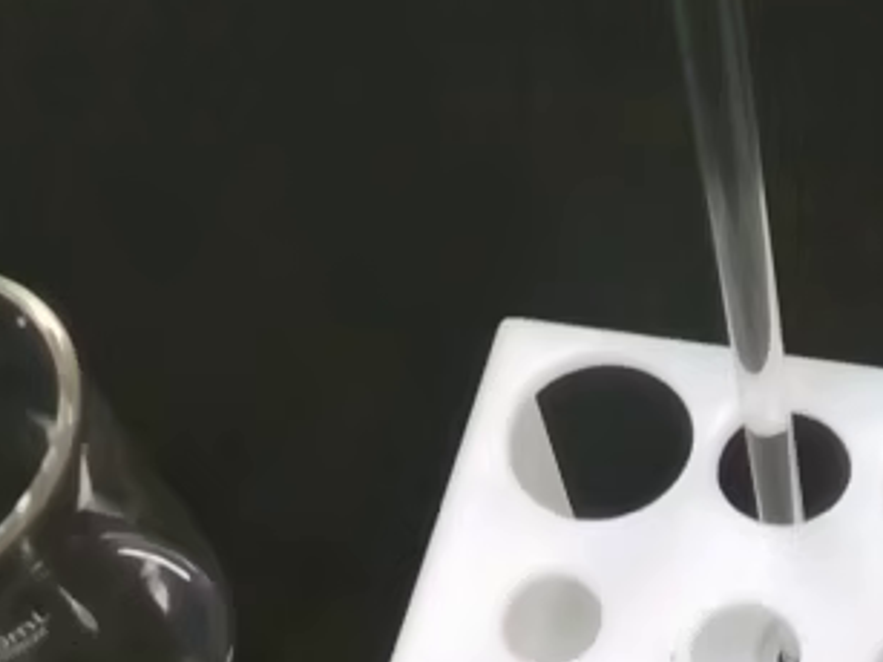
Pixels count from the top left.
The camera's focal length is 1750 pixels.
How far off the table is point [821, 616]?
8.7 centimeters
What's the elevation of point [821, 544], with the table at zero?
8.7 centimeters
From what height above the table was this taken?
33.7 centimeters
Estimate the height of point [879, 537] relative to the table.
8.7 centimeters
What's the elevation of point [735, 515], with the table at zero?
8.7 centimeters
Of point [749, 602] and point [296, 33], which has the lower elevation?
point [296, 33]
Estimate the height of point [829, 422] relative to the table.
8.7 centimeters
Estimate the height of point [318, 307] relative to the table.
0.0 centimeters
